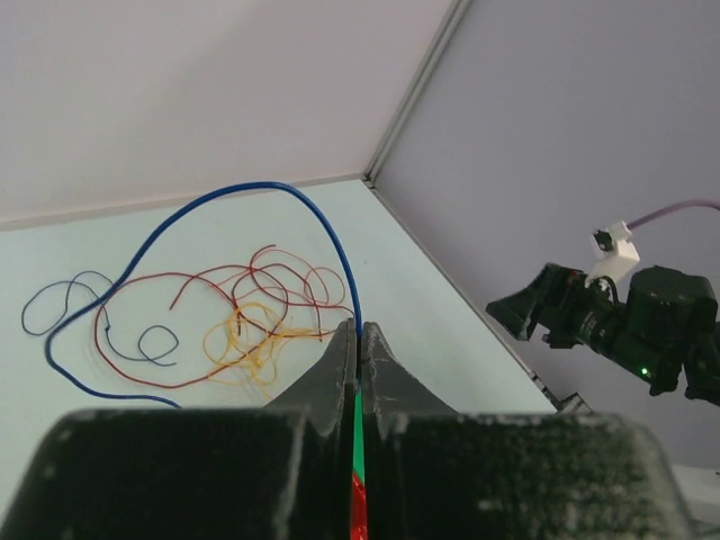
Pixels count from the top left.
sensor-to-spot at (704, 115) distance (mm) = 672
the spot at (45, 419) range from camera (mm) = 521
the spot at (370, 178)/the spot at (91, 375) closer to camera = spot at (91, 375)
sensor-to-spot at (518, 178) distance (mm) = 911
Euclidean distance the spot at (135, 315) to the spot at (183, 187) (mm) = 291
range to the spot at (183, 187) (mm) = 832
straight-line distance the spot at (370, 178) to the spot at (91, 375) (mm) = 818
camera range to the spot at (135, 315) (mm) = 649
